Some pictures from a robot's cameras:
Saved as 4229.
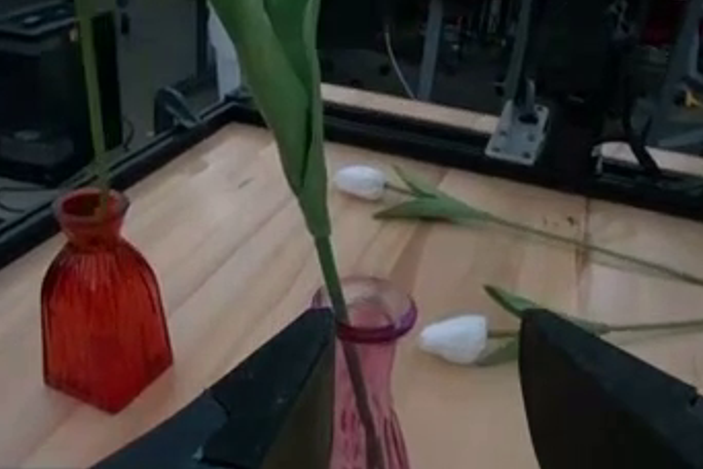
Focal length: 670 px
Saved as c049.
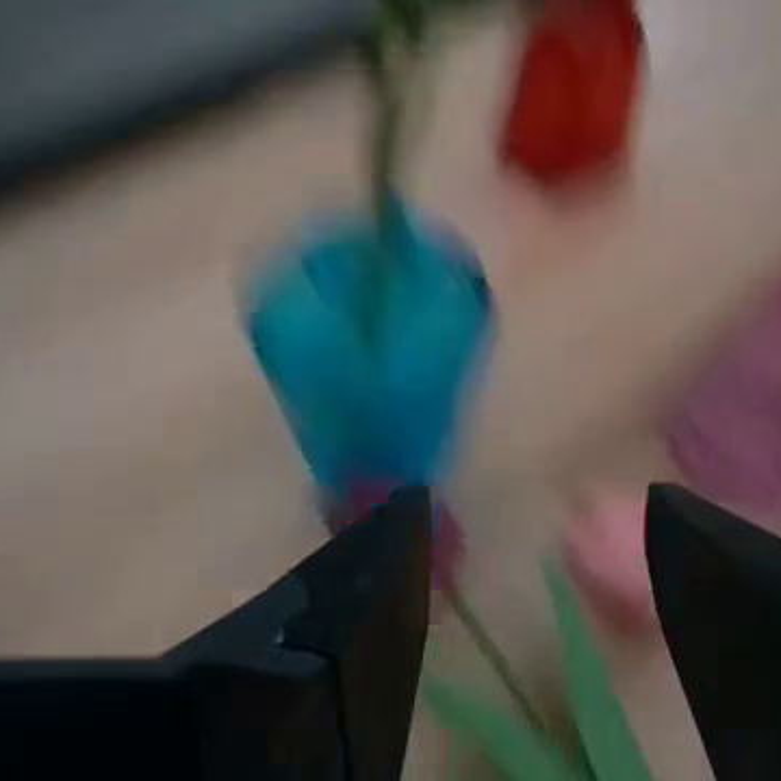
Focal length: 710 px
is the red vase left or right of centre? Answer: Right
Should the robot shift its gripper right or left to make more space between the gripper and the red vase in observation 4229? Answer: Right
